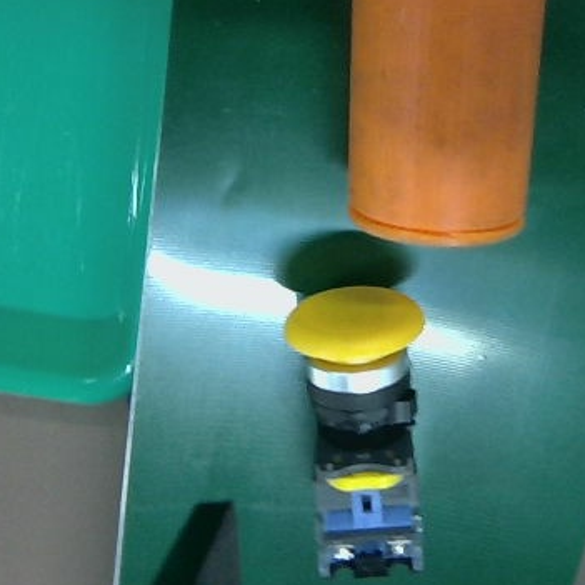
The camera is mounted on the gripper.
the yellow-capped button @ (357, 325) len: 4 cm
width across the yellow-capped button @ (357, 325): 2 cm
